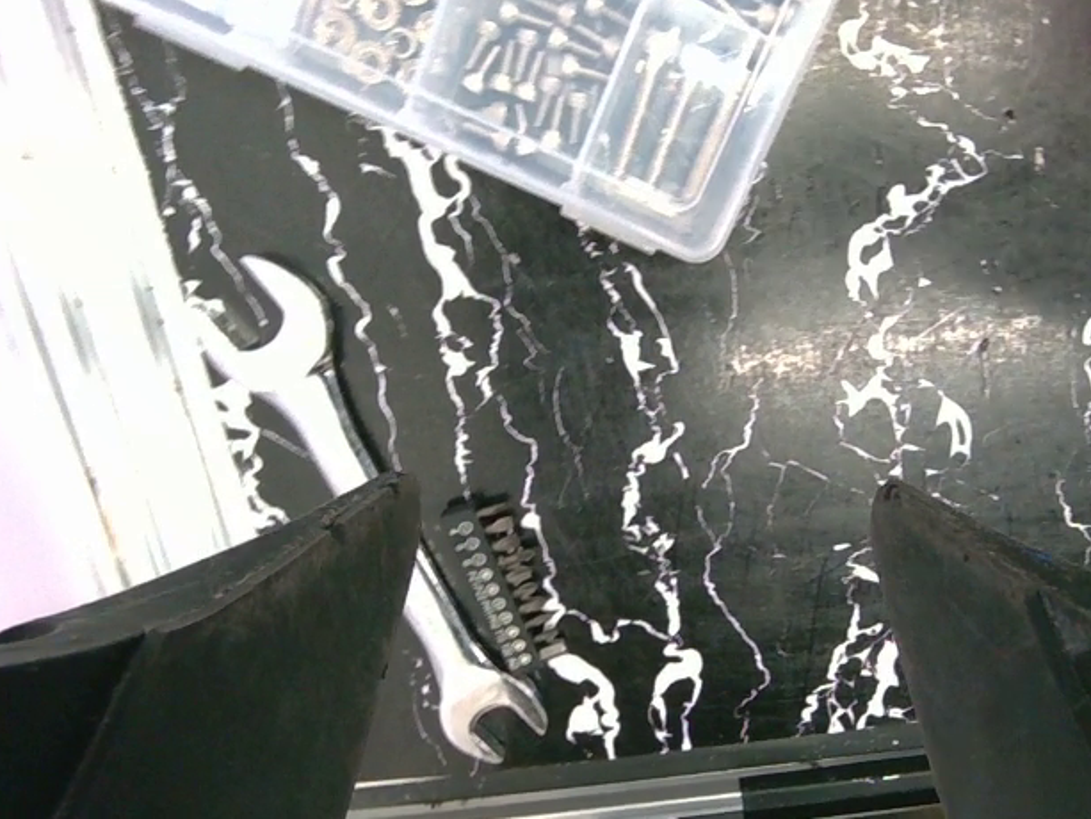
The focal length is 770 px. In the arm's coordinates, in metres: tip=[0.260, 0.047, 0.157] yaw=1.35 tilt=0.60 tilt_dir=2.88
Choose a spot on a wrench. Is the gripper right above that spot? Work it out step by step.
Wrench: pixel (287, 373)
Going straight down, the gripper lands at: (636, 343)
Offset right in the picture ≈ -0.128 m
Offset up in the picture ≈ -0.010 m
Picture right, in the arm's axes = (cos(yaw), sin(yaw)) = (cos(1.35), sin(1.35)) = (0.219, 0.976)
Picture up, in the arm's axes = (-sin(yaw), cos(yaw)) = (-0.976, 0.219)
Move = offset right × picture right + offset up × picture up = -0.128 × (0.219, 0.976) + (-0.010) × (-0.976, 0.219) = (-0.018, -0.127) m
Target = tip + move = (0.260, 0.047) + (-0.018, -0.127) = (0.242, -0.080) m
Distance to move = √((-0.018)² + (-0.127)²) = 0.128 m
Lined up (within 0.02 m)? 0.128 ≥ 0.02, so no
